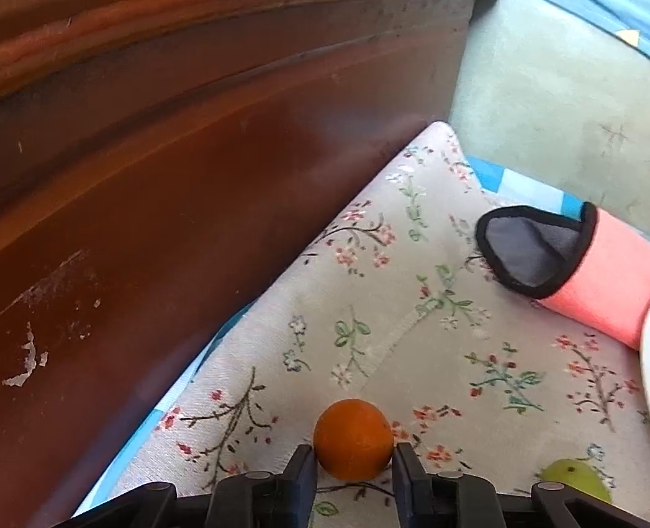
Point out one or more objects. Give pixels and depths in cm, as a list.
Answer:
- green cushion (606, 133): 33.3 cm
- small orange (353, 440): 13.1 cm
- tall brown wooden board (108, 163): 10.7 cm

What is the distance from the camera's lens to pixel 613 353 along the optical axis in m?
0.216

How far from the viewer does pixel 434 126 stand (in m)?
0.322

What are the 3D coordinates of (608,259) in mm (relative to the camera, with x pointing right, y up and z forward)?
(158, 8, 227)

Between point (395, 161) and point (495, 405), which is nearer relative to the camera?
point (495, 405)

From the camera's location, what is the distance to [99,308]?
12.1 cm

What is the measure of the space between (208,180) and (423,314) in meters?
0.135

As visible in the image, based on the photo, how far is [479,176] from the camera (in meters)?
0.357

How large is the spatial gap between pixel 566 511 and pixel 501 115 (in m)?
0.375

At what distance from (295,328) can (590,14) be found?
33.7cm

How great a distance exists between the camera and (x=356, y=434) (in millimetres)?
132

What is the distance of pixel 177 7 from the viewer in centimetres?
8.7

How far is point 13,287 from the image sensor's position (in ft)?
0.304

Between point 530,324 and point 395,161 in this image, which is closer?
point 530,324

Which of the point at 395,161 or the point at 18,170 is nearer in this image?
the point at 18,170

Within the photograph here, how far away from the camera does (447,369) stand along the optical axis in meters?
0.205

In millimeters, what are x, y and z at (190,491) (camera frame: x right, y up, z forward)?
(-44, -69, 128)

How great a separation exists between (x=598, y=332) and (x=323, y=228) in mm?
163
